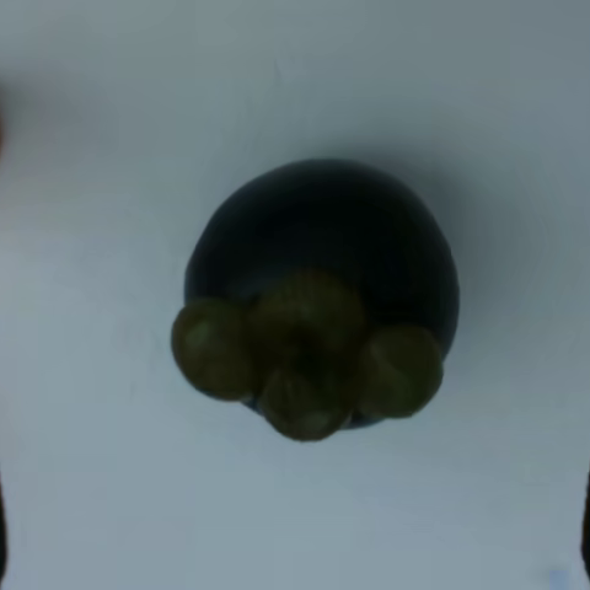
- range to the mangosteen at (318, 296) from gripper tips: 4.2cm
